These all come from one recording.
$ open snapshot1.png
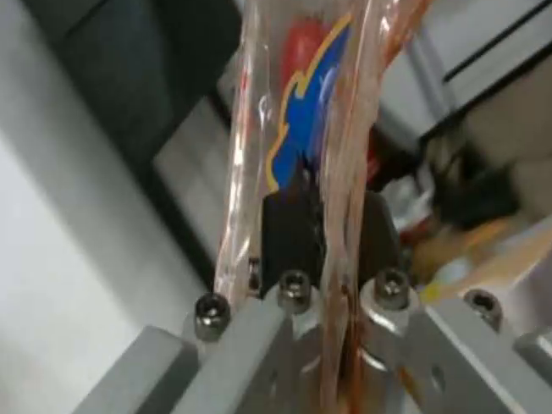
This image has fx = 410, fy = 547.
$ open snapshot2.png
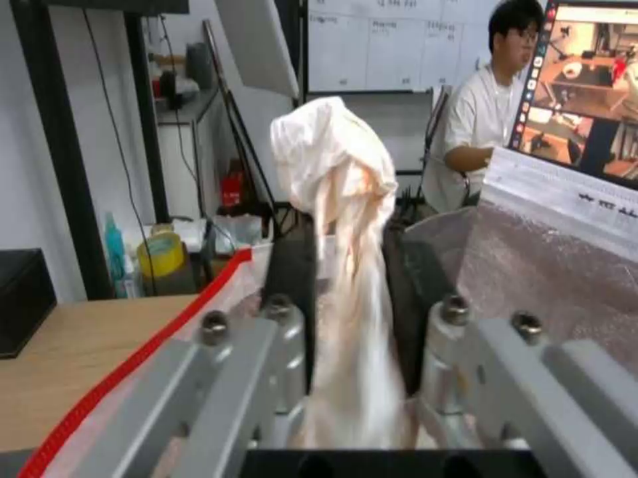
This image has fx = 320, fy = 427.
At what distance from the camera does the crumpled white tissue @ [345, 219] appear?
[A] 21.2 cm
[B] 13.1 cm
B

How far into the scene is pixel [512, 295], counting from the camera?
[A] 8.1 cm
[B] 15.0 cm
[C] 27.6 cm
C

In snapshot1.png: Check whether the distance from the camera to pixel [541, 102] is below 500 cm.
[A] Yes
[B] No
A

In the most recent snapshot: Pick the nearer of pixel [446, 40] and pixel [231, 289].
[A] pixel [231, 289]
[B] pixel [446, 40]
A

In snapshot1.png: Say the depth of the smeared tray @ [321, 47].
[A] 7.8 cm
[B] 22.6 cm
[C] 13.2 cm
C

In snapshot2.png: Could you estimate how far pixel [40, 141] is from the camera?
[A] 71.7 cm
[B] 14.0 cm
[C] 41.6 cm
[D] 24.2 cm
A

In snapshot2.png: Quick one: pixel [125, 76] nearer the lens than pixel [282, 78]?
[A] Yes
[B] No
A

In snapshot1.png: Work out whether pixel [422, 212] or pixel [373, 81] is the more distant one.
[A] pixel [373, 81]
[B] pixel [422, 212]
B

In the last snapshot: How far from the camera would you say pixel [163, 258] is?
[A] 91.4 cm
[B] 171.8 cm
A

